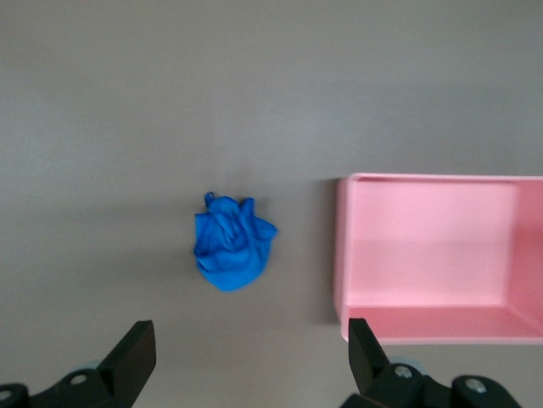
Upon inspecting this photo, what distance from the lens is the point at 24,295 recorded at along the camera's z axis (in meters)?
0.54

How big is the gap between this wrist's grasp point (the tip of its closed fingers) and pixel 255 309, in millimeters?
414

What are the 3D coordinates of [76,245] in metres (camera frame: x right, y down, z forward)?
(-0.323, 0.065, 0.534)

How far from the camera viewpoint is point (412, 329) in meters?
0.50

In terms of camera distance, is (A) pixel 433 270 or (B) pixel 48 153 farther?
(A) pixel 433 270

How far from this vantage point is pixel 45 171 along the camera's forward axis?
51.7 cm

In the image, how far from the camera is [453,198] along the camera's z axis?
1.781 ft

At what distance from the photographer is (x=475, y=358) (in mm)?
583

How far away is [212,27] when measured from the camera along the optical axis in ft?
1.63

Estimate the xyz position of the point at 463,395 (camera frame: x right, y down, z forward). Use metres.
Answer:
(0.054, 0.054, 0.092)

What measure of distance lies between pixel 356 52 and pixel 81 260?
0.56 m

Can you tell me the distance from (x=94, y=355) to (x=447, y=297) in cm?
61.9

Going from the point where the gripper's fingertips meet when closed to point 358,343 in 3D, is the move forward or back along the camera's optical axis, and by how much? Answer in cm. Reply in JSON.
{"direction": "back", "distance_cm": 3.5}

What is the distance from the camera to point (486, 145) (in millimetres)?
532

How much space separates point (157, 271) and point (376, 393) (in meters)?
0.51

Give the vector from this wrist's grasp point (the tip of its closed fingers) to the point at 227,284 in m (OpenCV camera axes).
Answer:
(-0.063, 0.067, 0.363)

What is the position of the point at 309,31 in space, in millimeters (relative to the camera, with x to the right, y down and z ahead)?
(55, -266, 501)

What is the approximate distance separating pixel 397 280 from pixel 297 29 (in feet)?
1.44

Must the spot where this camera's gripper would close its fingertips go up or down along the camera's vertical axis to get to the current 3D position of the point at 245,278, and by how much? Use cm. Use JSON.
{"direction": "down", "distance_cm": 5.8}

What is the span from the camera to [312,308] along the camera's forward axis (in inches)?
22.08

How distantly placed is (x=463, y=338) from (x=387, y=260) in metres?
0.15

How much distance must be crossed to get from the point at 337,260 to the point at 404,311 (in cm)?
14.4

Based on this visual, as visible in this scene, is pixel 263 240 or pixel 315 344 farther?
pixel 315 344

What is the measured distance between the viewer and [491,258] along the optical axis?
56.0 centimetres
